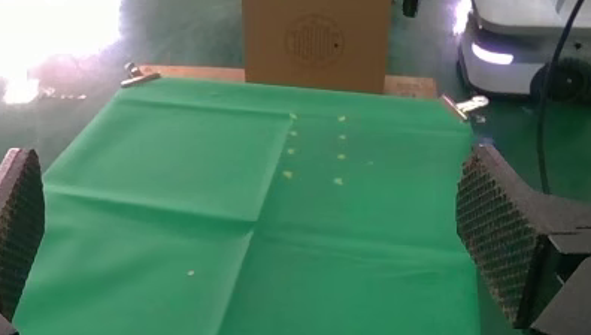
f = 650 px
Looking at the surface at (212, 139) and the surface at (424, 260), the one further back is the surface at (212, 139).
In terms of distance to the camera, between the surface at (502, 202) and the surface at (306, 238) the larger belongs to the surface at (306, 238).
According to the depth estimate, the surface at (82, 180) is ninety-four centimetres from the camera.
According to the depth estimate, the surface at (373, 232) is eighty-nine centimetres from the camera.
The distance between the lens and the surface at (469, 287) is eighty-three centimetres.
